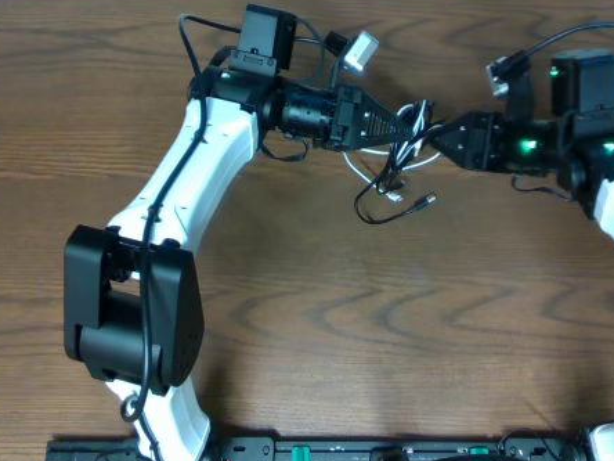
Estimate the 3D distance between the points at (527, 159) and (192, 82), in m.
0.36
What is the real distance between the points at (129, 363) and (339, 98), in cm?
34.0
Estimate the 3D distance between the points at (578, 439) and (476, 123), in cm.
37.5
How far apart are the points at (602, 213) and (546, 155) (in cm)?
12.9
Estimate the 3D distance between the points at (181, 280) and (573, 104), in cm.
41.7
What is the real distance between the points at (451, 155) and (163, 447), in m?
0.45
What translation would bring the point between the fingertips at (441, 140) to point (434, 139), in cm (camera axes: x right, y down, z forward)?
-1.2, 0.1, -2.2
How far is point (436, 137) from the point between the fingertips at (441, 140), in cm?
2.6
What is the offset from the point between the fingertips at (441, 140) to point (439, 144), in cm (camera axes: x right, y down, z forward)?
-0.8, 0.8, -2.8
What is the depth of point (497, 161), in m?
0.70
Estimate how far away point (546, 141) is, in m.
0.67
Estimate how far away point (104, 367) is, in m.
0.50
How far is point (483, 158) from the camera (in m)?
0.69
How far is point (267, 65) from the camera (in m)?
0.66
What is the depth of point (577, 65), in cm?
60.3
